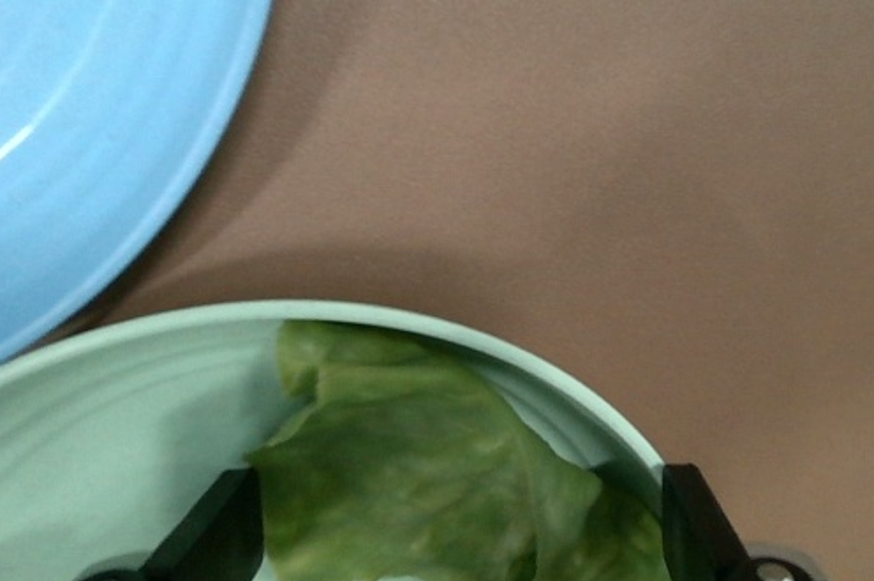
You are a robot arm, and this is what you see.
Prompt: My fingers vs the plate at (66, 456): how far apart, left to right? Report lengths in millimeters. Roughly is fine.
Response: 79 millimeters to the left

Prompt: As the gripper's camera sees it, which way, up or down, to aim at the plate at (66, 456)?
Response: up

Prompt: How far away is the wrinkly green lettuce at (416, 483) from the hand's fingertips? Report lengths in millimeters. Roughly is fine.
Response: 30 millimeters

